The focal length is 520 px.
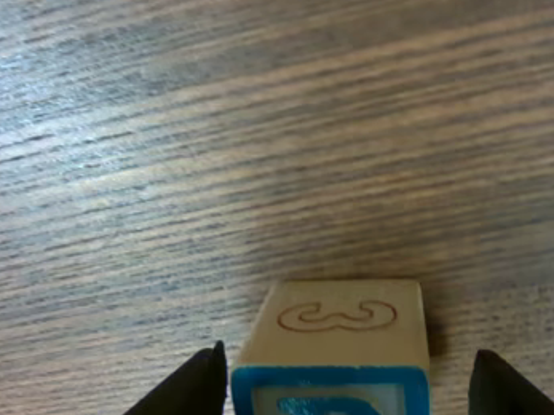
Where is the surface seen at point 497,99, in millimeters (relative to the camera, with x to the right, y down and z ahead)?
(39, -19, 87)

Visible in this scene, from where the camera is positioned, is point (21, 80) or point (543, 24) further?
point (21, 80)

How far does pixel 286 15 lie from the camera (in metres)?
0.09

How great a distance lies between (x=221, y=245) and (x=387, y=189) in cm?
3.5

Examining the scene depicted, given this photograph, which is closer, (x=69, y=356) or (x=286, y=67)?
(x=286, y=67)

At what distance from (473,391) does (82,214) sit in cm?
8.3

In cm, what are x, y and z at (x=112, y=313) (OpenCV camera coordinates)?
(-3.4, 2.2, 11.6)

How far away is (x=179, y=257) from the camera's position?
10.9 centimetres

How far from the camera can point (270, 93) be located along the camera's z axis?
0.10m

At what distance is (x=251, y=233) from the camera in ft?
0.34

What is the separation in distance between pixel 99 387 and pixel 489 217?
0.300ft

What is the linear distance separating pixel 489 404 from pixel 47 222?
91 millimetres

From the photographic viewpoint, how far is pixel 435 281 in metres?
0.10

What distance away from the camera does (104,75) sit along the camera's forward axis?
101mm

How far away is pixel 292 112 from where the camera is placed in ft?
0.31

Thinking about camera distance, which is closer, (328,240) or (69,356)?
(328,240)

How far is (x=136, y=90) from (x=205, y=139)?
0.052 ft

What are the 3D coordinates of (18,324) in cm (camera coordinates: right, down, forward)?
(-5.5, 2.5, 12.2)

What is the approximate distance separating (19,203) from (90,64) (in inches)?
1.30

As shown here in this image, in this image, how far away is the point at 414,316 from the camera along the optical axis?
0.280 ft

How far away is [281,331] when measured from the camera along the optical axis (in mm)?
85
